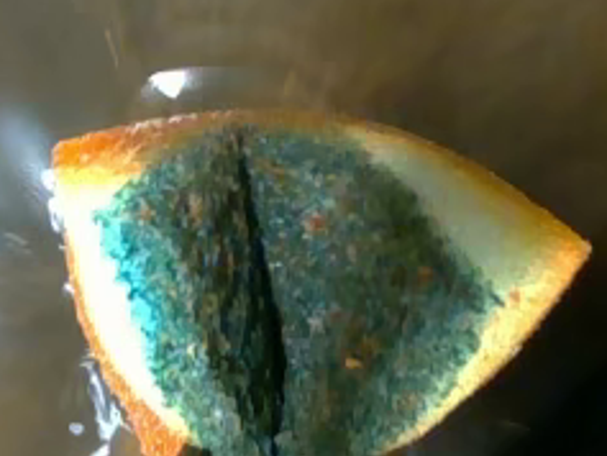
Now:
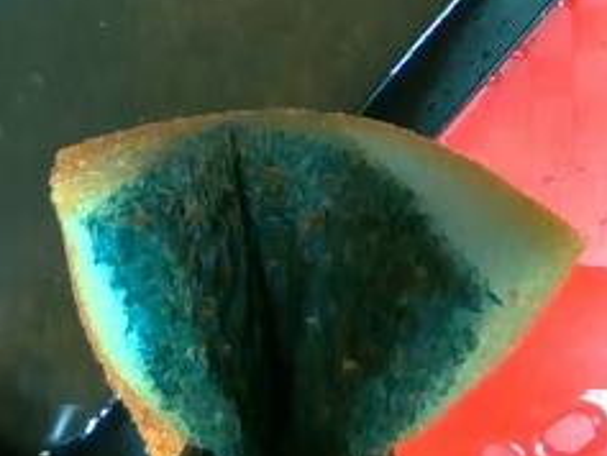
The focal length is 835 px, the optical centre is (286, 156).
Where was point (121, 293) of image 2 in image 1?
moved
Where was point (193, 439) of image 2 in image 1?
on the gripper
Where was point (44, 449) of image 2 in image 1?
out of view
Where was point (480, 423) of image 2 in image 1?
out of view
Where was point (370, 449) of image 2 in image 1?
on the gripper
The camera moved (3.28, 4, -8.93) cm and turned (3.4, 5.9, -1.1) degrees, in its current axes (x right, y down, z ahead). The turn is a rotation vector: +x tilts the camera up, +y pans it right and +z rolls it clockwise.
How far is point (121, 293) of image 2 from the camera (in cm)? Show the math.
Same point in image 1: it moved, so can't triangulate
Depth: about 7.8 cm
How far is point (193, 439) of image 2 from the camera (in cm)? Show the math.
Same point in image 1: it moves with the camera, so can't triangulate
Depth: about 7.5 cm
